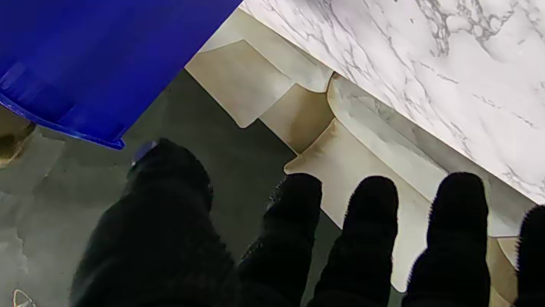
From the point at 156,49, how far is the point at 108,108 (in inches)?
2.57

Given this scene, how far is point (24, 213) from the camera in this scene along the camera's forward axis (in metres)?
0.91

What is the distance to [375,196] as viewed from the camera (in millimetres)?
146

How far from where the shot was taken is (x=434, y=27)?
300mm

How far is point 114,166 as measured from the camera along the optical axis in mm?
882

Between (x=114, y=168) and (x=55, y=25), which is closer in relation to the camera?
(x=55, y=25)

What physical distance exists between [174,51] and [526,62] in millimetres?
298

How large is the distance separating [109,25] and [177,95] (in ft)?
2.06

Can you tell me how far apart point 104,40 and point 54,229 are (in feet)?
2.18

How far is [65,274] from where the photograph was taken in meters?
0.83

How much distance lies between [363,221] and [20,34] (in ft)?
0.89

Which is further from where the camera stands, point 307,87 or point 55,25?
point 307,87

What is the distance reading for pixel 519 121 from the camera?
31.3 cm

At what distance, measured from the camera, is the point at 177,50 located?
1.331 ft

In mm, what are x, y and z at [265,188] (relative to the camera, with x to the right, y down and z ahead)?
(-10, 65, 800)

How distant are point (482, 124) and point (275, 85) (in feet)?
1.94

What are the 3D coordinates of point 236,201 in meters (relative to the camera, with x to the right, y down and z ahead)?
(-0.063, 0.087, 0.794)

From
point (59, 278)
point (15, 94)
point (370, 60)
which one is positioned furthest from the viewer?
point (59, 278)

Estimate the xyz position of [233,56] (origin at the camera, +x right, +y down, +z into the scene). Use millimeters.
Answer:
(-86, -222, 968)

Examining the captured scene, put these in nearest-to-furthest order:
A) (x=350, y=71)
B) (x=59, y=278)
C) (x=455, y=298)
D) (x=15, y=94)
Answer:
(x=455, y=298) < (x=15, y=94) < (x=350, y=71) < (x=59, y=278)

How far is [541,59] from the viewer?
23.7 cm

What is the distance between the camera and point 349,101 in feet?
2.59

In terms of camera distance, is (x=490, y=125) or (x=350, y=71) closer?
(x=490, y=125)
